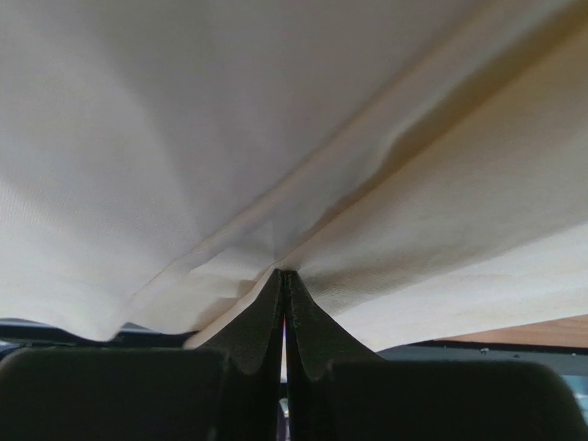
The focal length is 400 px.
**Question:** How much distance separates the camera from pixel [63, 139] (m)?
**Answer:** Around 0.115 meters.

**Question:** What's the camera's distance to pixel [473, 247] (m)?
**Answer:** Around 0.146 meters.

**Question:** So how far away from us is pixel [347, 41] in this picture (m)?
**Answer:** Around 0.090 meters.

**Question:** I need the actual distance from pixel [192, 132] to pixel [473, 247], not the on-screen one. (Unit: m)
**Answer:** Around 0.106 meters.

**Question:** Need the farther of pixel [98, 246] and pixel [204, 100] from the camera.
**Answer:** Pixel [98, 246].

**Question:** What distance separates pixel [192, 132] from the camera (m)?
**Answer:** Around 0.111 meters.

